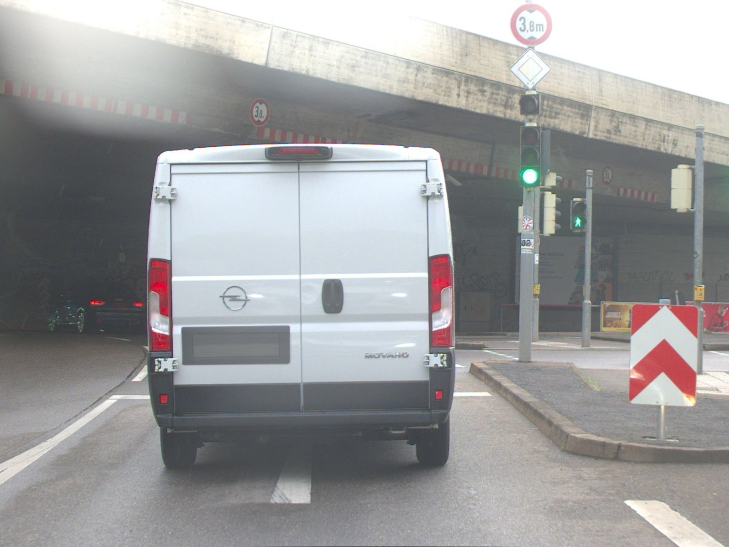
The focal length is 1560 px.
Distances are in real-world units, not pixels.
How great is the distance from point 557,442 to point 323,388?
327cm

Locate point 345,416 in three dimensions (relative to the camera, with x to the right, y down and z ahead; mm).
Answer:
(-119, 898, 9860)

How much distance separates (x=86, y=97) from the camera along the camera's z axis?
2941cm

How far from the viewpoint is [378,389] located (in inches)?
390

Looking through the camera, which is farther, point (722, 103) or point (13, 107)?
point (722, 103)

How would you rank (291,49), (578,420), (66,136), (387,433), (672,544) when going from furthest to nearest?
(66,136) > (291,49) > (578,420) > (387,433) > (672,544)

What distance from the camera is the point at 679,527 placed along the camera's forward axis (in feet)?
28.5

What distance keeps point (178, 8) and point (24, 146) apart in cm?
1187

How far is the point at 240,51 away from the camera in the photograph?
28841 millimetres

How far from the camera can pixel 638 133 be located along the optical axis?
3965 centimetres

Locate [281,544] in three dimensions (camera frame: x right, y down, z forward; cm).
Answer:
(-43, 139, 807)

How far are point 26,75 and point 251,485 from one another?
19.6 metres

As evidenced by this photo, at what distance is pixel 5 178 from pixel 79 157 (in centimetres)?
683

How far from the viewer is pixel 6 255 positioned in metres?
58.9

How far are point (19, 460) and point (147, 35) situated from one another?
1676cm

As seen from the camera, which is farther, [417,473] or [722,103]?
[722,103]

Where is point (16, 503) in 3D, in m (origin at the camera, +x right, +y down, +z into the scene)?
(-2.09, 1.36, 9.37)

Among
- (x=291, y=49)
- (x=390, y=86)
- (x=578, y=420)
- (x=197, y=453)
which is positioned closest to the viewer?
(x=197, y=453)

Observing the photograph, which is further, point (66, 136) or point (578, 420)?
point (66, 136)

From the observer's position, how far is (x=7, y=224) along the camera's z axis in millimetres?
58864

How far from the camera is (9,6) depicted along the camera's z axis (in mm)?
24968

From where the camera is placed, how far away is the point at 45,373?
19.9m

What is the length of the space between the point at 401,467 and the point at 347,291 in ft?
3.81
